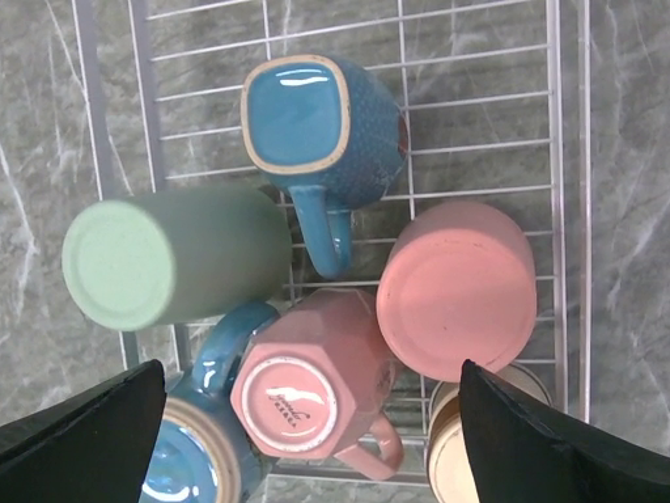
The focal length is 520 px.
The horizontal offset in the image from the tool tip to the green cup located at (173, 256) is 6.2 centimetres to the left.
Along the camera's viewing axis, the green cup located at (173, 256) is 22.5 centimetres out.
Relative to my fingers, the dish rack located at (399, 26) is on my right.
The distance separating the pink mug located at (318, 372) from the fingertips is 8.6 centimetres.
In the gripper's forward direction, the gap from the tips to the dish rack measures 28.7 centimetres.
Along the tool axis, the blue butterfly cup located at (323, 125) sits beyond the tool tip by 12.3 centimetres.
